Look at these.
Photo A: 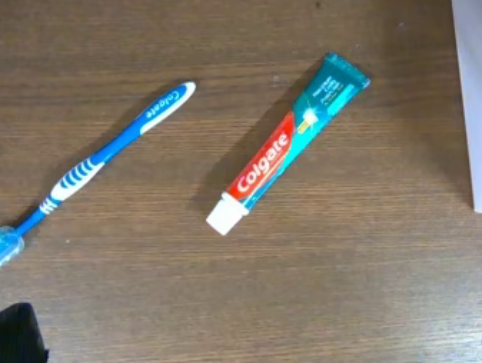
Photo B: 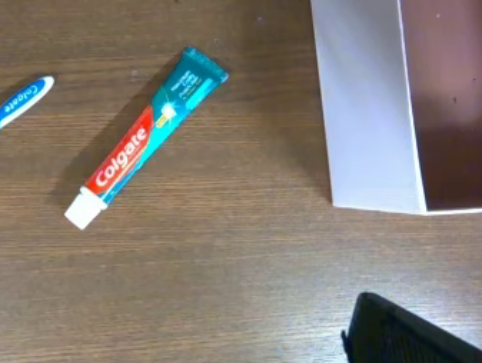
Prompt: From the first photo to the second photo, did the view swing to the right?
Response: yes

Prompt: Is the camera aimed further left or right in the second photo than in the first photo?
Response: right

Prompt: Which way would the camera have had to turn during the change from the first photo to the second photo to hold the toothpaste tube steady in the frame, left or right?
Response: left

